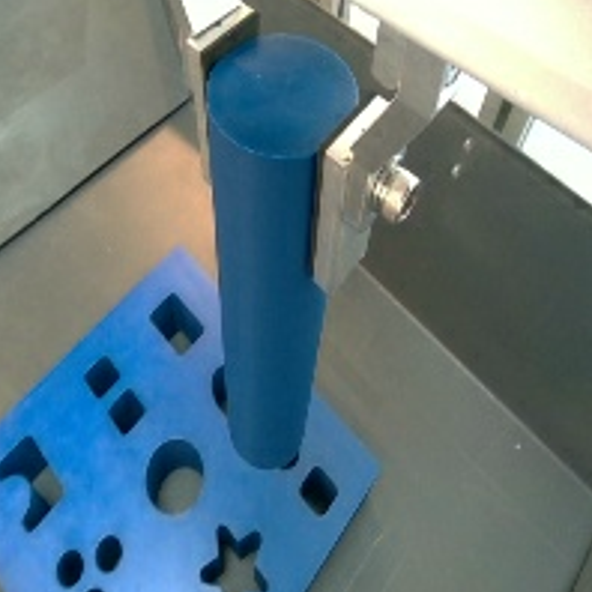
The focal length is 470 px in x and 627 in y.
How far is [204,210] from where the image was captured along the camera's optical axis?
50.3 cm

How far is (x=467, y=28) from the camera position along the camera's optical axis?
0.252 feet

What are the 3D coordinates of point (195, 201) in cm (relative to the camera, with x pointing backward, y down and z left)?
(-50.7, -7.8, 11.0)

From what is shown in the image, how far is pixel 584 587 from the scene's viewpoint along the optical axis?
36.0 cm

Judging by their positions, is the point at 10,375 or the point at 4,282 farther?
the point at 4,282

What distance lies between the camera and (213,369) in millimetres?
370

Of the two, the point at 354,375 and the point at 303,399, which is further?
the point at 354,375

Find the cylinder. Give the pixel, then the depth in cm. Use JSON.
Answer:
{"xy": [264, 285], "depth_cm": 13.8}

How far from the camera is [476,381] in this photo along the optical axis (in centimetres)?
44.1

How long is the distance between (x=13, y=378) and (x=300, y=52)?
15.40 inches

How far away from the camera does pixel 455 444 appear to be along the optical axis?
0.414 metres

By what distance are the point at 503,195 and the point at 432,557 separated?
21.2cm

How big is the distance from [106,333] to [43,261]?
142mm

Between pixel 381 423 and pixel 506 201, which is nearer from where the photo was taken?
pixel 506 201

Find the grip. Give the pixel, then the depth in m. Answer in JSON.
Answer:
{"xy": [279, 148], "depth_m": 0.111}

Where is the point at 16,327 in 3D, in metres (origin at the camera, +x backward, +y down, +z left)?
(-0.424, 0.023, 0.268)

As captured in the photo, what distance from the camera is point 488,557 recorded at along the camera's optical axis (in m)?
0.375

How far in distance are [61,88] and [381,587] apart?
0.480 m

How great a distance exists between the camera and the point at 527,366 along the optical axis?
0.397 m
